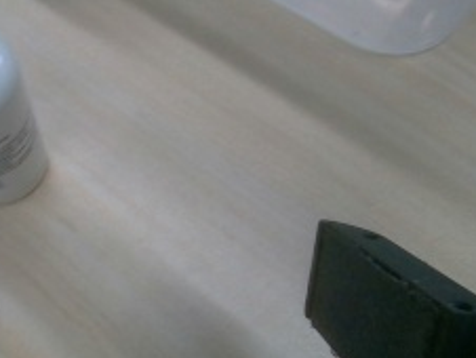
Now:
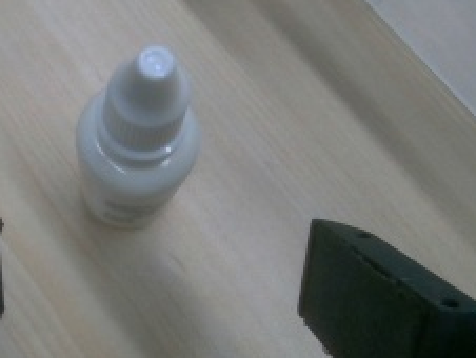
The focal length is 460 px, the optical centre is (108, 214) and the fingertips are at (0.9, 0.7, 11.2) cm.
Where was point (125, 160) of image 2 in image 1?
out of view
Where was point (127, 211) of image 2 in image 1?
out of view
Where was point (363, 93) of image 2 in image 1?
[217, 34]
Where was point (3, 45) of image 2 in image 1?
out of view
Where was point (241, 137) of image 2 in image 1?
[108, 97]
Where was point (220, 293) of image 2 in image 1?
[114, 244]
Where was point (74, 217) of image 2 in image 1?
out of view
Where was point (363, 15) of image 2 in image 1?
out of view
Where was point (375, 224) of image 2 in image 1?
[260, 145]
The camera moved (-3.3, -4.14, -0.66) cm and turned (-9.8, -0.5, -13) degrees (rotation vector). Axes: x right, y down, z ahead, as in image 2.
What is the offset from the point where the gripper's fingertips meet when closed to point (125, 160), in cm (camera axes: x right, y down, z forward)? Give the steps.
In image 1: out of view, so can't triangulate
Estimated depth ≈ 10.1 cm
Right of the camera = (x - centre x) · depth / focal length = (125 - 108) · 10.1 / 460 = 0.4 cm
Down from the camera = (y - centre y) · depth / focal length = (160 - 214) · 10.1 / 460 = -1.2 cm
Offset = (right, down, depth) - fingertips = (0.4, -1.2, 10.1) - (0.9, 0.7, 11.2) = (-0.5, -1.9, -1.1) cm
Between the fingers? no
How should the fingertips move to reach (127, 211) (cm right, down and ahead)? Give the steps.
In image 1: out of view, so can't triangulate
Estimated depth ≈ 13.1 cm
Right of the camera = (x - centre x) · depth / focal length = (127 - 108) · 13.1 / 460 = 0.5 cm
Down from the camera = (y - centre y) · depth / focal length = (211 - 214) · 13.1 / 460 = -0.1 cm
Offset = (right, down, depth) - fingertips = (0.5, -0.1, 13.1) - (0.9, 0.7, 11.2) = (-0.4, -0.8, 1.9) cm
Between the fingers? no
